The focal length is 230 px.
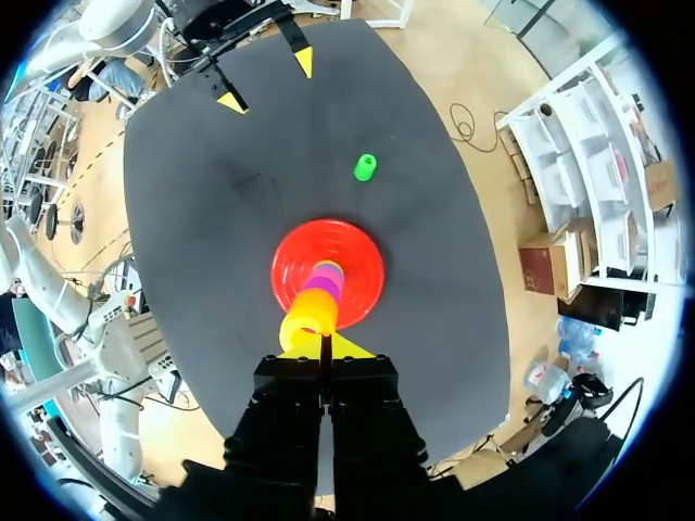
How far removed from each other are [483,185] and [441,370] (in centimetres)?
117.9

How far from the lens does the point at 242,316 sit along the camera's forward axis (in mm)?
355

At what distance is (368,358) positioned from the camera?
8.8 cm

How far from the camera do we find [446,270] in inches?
14.03

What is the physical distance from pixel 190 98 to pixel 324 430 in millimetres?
745

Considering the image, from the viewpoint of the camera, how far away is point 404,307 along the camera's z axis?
1.174ft

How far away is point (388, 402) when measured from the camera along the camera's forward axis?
67mm

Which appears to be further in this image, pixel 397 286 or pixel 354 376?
pixel 397 286

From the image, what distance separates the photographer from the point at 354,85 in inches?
13.53

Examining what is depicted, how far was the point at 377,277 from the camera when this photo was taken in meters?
0.34

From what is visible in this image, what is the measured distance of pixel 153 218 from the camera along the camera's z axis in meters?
0.35

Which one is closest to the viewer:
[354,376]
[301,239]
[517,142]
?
[354,376]

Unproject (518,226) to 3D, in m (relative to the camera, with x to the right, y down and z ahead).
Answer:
(1.168, -0.174, 1.110)

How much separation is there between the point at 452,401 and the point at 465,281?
0.875 ft

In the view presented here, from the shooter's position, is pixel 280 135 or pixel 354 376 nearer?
pixel 354 376

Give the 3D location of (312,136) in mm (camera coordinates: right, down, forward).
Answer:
(-38, -196, 347)

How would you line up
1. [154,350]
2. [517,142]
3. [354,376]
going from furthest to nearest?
[517,142], [154,350], [354,376]

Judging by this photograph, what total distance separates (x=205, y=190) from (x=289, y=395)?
384 millimetres

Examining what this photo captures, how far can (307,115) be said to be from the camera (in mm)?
345

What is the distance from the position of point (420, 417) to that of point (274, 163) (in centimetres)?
56.8

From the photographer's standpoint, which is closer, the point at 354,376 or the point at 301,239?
the point at 354,376

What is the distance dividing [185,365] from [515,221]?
66.27 inches

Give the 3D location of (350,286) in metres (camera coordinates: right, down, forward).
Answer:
(0.023, 0.048, 0.336)
